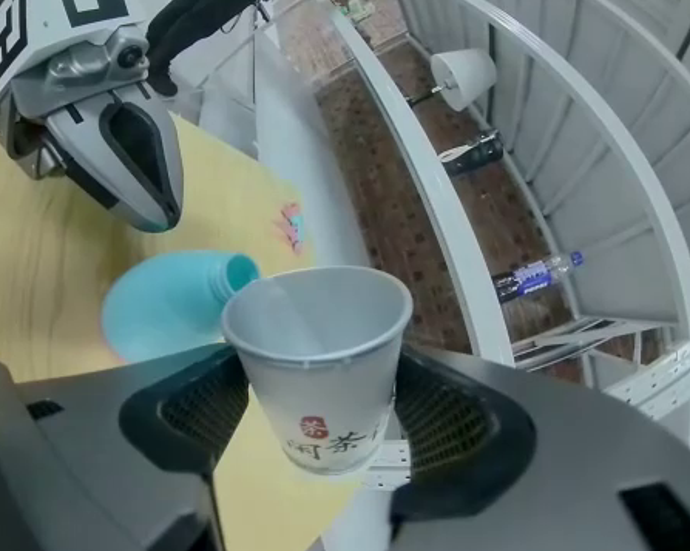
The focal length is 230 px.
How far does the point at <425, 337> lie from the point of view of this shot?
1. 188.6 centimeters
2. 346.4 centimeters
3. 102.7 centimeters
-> 3
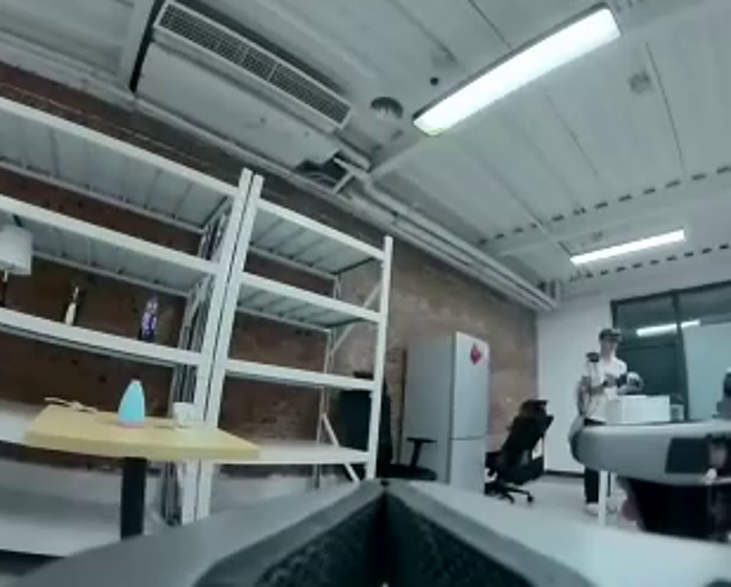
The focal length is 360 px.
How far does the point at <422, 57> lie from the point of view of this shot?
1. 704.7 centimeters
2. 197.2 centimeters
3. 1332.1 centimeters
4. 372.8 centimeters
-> 2
